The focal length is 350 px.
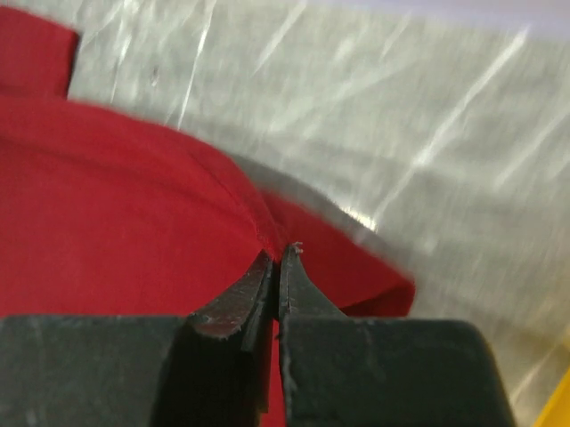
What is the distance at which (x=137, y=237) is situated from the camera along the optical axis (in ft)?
0.969

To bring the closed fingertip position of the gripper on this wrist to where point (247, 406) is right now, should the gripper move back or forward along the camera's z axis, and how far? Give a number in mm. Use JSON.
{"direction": "back", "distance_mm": 80}

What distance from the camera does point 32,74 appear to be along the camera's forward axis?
0.411 m

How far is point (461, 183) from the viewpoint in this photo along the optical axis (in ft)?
0.669

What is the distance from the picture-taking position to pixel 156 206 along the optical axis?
28.8cm

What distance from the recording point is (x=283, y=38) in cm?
26.8

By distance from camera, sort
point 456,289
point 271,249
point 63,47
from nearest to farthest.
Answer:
point 271,249
point 456,289
point 63,47

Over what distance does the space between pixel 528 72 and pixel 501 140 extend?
4.0 cm

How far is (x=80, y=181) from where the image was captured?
33.7 cm

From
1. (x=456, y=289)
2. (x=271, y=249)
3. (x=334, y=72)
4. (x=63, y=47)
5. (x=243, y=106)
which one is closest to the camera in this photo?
(x=271, y=249)

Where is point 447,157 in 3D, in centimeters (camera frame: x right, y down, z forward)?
(9.3, -3.2, 20.9)

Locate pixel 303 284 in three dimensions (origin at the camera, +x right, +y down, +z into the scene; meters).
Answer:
(0.003, 0.021, 0.101)

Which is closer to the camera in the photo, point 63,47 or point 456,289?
point 456,289

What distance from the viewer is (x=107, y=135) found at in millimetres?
305

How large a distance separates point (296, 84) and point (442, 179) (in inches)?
4.94

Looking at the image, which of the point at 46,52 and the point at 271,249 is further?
the point at 46,52

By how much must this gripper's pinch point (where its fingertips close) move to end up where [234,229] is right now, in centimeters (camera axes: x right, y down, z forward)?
(-3.5, -0.6, 9.8)

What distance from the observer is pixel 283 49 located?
267 millimetres

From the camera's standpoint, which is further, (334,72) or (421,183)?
(334,72)

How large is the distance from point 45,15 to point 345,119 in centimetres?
41.6

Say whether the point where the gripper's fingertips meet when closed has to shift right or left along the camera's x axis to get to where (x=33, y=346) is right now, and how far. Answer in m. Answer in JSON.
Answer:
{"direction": "left", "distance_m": 0.019}

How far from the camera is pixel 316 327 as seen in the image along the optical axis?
0.033 meters

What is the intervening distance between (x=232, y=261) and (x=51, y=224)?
0.227 m

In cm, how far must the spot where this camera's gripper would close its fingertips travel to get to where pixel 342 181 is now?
10.2

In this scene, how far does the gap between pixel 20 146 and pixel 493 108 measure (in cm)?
44.7

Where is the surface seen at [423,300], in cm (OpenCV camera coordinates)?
(7.7, 5.2, 20.5)

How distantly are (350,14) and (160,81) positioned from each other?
0.589ft
